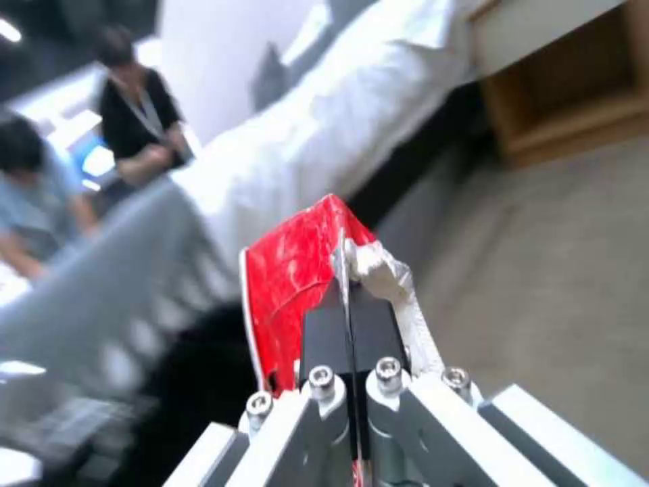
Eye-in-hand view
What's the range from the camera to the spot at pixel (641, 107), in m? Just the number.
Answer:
0.89
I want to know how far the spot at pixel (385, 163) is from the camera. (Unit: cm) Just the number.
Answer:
88
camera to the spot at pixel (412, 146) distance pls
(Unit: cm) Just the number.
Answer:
95
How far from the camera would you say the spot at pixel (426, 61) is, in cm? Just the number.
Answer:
95
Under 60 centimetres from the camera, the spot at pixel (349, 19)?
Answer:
No.
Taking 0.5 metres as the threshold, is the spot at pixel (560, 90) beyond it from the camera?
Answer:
Yes.
